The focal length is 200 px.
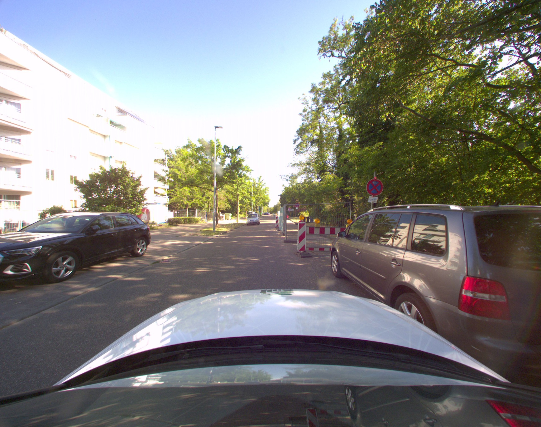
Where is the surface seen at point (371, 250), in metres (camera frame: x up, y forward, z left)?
(-0.58, 3.12, -1.50)

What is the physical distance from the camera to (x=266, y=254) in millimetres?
7476

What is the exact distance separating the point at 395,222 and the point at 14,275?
709cm

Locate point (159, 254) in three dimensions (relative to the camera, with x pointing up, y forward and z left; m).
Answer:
(-1.61, 7.85, 4.45)

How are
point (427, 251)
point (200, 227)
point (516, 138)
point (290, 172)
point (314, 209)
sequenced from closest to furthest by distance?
point (427, 251) → point (516, 138) → point (200, 227) → point (314, 209) → point (290, 172)

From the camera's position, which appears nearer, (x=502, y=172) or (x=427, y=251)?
(x=427, y=251)

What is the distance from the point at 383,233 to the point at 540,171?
7.43m

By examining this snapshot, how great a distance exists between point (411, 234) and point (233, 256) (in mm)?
5900

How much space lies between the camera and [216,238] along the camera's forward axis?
13.3 metres

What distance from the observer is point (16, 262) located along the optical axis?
4.03m

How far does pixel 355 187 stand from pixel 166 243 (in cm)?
1101

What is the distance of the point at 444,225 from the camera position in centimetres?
200

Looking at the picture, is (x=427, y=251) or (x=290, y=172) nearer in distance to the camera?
(x=427, y=251)

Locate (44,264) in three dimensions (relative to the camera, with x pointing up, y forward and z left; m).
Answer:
(-1.13, 4.39, 4.99)

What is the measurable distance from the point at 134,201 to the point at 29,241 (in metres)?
12.4

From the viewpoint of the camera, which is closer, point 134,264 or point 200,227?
point 134,264

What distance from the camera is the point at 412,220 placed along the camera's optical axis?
249cm

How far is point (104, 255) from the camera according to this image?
19.2 feet

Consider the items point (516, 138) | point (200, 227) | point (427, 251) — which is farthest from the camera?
point (200, 227)

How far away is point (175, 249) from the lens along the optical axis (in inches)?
350

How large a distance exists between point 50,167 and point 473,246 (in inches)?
1183

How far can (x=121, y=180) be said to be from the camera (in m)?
15.8

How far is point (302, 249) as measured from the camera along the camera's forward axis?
296 inches
